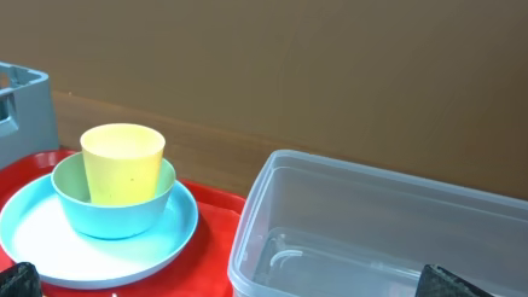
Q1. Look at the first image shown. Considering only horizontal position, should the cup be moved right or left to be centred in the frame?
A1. right

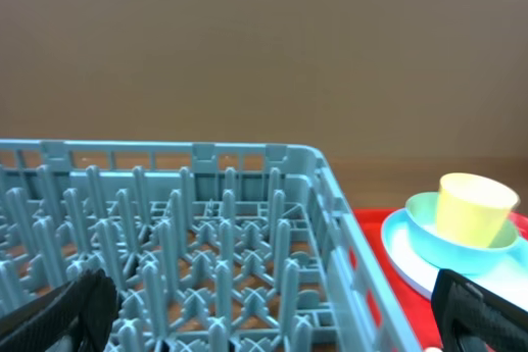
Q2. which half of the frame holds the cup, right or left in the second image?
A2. right

